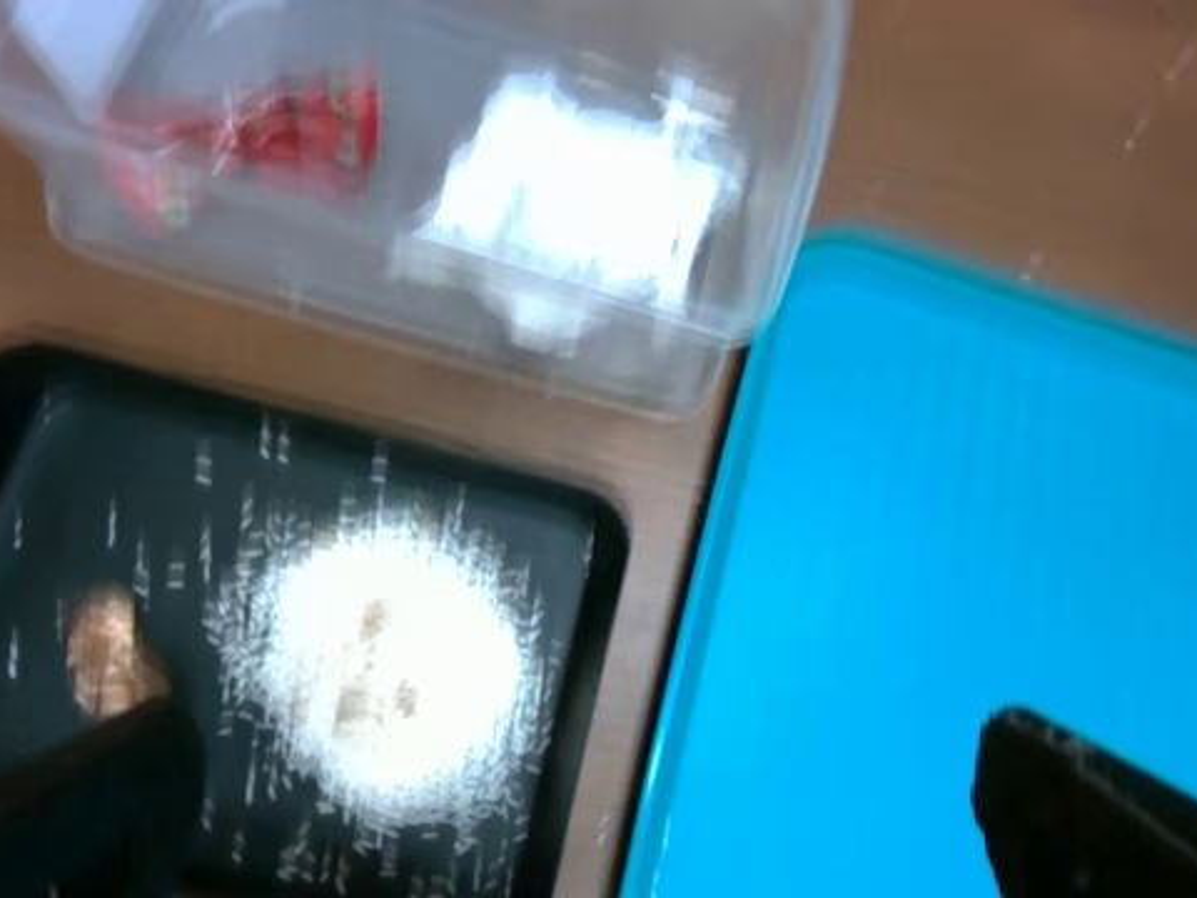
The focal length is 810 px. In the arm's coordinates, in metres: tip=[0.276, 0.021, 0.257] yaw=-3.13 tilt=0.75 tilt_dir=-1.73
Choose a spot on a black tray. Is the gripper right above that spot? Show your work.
Black tray: pixel (105, 470)
Where the gripper would land: (492, 701)
Offset right in the picture ≈ -0.170 m
Offset up in the picture ≈ 0.094 m
Picture right, in the arm's axes = (cos(yaw), sin(yaw)) = (cos(-3.13), sin(-3.13)) = (-1.000, -0.012)
Picture up, in the arm's axes = (-sin(yaw), cos(yaw)) = (0.012, -1.000)
Move = offset right · picture right + offset up · picture up = -0.170 · (-1.000, -0.012) + 0.094 · (0.012, -1.000) = (0.171, -0.092) m
Goal = tip + move = (0.276, 0.021) + (0.171, -0.092) = (0.447, -0.071) m
Length of the move = √(0.171² + (-0.092)²) = 0.194 m
Lined up (within 0.02 m)? 0.194 ≥ 0.02, so no
